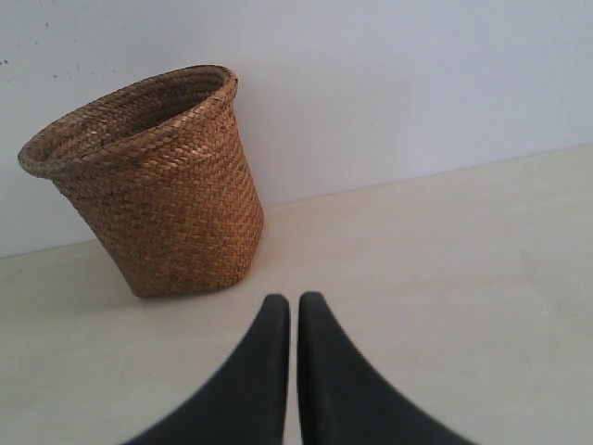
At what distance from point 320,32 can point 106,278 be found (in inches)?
19.44

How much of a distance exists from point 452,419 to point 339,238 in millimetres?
303

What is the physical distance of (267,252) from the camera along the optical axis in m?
0.659

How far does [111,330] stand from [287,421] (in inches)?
12.00

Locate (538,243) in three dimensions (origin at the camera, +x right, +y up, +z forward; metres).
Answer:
(0.273, -0.043, 0.516)

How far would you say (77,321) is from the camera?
0.644 m

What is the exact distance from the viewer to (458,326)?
17.53 inches

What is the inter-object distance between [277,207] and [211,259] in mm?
218

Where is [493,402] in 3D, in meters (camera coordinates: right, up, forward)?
(0.159, -0.159, 0.369)

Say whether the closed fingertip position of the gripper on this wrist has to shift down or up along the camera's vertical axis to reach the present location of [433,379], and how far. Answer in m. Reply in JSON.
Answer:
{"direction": "down", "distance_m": 0.121}

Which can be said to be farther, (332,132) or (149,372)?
(332,132)

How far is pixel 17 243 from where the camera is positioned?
0.888 m

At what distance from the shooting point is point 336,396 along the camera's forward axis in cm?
7.2

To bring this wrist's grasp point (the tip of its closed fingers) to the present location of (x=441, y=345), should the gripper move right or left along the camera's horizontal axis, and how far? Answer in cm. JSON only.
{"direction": "right", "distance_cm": 13.8}

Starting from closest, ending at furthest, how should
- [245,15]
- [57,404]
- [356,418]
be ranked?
[356,418], [57,404], [245,15]

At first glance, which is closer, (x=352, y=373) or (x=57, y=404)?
(x=352, y=373)

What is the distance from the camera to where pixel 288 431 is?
399mm

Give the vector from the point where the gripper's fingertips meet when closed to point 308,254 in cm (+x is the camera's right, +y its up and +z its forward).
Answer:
(1.8, -3.6, 50.4)

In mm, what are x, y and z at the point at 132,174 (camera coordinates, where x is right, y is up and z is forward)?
(-170, 31, 478)

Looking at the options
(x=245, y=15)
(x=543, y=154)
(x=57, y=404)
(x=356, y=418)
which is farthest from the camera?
(x=543, y=154)

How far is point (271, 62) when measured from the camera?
2.130 ft

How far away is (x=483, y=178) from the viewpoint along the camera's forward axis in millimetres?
668

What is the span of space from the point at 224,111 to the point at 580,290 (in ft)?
1.353

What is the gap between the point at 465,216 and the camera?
0.598 meters

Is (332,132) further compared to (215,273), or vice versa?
(332,132)

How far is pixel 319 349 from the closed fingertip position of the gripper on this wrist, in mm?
33

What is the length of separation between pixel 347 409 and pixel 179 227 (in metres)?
0.496
